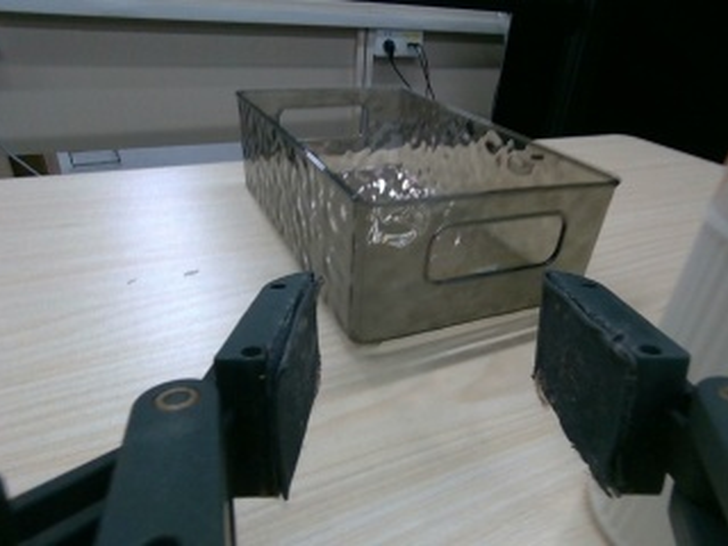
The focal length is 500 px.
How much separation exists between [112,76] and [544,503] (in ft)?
5.033

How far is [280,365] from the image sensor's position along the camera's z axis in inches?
2.94

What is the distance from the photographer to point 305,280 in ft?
0.329

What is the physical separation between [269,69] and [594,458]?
1620 mm

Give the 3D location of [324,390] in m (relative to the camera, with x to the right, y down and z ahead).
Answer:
(-0.017, 0.053, 0.223)

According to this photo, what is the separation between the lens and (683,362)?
0.067 m

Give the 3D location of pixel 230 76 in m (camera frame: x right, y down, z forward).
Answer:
(-0.394, -0.586, 1.491)

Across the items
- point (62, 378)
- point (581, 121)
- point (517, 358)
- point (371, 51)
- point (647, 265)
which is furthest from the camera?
point (371, 51)

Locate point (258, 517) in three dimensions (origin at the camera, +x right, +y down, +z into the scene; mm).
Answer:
(-36, 83, 169)

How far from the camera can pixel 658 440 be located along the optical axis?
7.1 centimetres

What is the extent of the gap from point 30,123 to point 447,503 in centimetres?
156.2

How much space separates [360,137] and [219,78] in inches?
46.91

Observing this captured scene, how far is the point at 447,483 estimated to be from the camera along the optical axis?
0.603ft

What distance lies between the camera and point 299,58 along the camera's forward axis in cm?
153.8

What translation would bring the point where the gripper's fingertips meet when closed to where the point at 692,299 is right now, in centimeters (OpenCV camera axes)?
(7.1, -0.1, 1.3)

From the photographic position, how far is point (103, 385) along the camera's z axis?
21.8cm

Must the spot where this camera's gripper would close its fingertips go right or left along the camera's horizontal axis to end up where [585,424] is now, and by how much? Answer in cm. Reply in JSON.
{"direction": "right", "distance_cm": 2.2}

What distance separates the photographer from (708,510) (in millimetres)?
61

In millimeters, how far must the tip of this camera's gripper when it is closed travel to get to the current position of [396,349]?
142

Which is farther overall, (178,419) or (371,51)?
(371,51)

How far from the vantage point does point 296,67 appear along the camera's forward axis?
155.4 cm

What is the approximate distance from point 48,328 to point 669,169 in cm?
63.7

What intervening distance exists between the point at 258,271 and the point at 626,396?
261 millimetres

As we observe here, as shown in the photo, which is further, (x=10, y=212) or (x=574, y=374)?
(x=10, y=212)

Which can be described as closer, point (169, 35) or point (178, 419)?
point (178, 419)

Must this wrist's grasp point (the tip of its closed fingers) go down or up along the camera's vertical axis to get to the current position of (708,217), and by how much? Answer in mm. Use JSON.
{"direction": "up", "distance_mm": 22}

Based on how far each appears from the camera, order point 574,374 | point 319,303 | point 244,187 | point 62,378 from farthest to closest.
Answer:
point 244,187 → point 319,303 → point 62,378 → point 574,374
